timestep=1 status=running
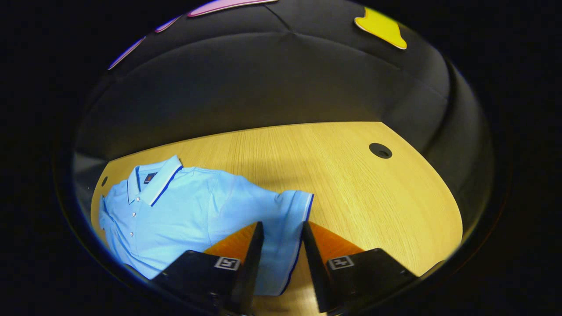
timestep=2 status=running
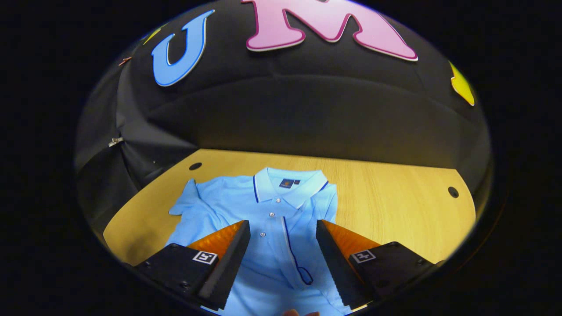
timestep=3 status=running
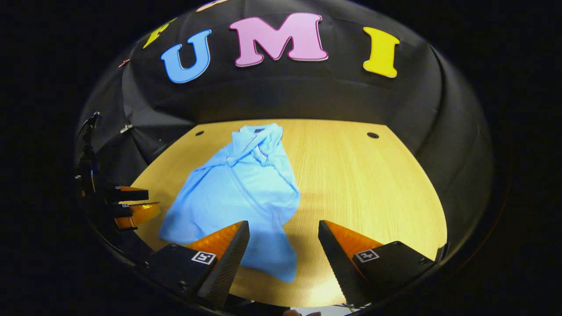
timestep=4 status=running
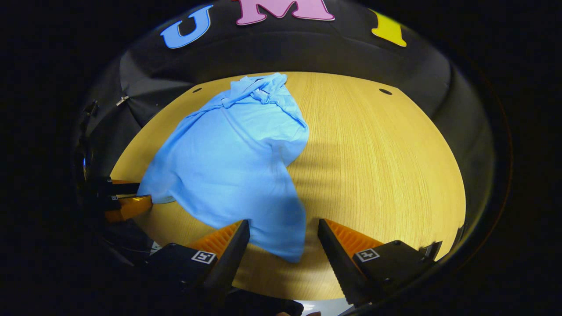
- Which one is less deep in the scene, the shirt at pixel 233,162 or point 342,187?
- point 342,187
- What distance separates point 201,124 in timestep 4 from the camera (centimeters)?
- roughly 27.2 cm
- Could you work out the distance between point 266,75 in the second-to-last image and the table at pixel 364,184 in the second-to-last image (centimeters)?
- roughly 54.7 cm
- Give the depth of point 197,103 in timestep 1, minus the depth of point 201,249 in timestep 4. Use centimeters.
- 13.7 cm
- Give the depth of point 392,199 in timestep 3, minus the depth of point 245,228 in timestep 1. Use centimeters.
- 10.9 cm
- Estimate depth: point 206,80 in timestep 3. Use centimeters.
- roughly 47.5 cm
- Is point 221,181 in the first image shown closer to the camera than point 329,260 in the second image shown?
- no
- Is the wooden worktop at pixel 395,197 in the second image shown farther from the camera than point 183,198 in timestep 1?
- yes
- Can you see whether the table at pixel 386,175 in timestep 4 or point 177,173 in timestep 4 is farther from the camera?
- point 177,173 in timestep 4
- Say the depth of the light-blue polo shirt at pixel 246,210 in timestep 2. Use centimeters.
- roughly 25.2 cm
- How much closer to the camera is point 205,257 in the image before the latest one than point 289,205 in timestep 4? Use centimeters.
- 8.6 cm
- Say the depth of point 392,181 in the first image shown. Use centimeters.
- roughly 17.0 cm
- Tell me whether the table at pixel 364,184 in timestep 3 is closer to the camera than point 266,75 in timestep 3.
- yes
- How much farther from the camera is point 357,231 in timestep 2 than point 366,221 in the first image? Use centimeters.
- 4.3 cm
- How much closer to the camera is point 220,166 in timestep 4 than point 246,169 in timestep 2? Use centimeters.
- 19.2 cm
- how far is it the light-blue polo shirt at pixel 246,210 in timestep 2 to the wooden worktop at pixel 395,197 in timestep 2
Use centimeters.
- roughly 30.8 cm
